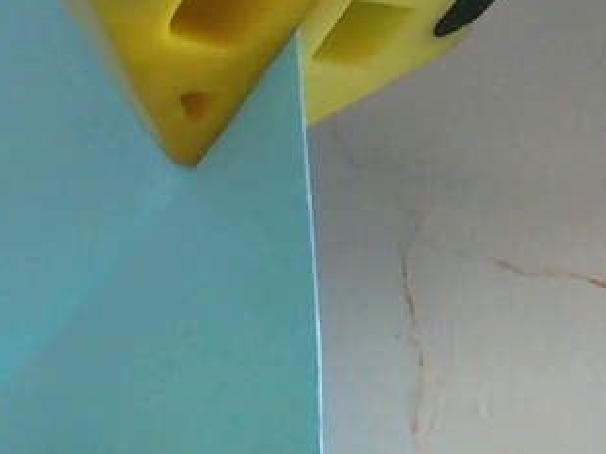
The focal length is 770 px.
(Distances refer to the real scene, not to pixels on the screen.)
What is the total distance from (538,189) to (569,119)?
18 mm

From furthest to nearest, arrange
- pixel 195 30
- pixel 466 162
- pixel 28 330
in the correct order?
pixel 466 162
pixel 28 330
pixel 195 30

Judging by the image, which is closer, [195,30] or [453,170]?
[195,30]

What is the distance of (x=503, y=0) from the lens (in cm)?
17.8

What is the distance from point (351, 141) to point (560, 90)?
0.146 ft

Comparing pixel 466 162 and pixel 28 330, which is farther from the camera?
pixel 466 162

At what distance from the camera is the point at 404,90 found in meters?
0.169

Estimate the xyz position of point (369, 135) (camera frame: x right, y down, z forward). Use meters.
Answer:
(0.013, -0.019, 0.164)

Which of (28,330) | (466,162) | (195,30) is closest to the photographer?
(195,30)

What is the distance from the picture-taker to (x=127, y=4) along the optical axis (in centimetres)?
7.1

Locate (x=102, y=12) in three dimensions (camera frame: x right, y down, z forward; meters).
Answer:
(-0.019, -0.020, 0.071)

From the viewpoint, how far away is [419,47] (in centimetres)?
9.6

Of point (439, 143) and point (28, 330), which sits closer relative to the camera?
point (28, 330)

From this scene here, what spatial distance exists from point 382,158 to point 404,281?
2.7cm

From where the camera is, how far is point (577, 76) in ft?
0.555

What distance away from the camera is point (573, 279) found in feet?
0.492

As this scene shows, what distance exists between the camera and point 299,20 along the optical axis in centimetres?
8.2

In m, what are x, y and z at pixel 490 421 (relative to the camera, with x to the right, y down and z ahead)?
(0.032, 0.034, 0.139)

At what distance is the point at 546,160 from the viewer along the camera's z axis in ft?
0.527

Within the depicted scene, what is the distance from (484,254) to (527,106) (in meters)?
0.035

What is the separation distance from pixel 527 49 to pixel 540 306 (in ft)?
0.192

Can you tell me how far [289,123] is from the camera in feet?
0.303
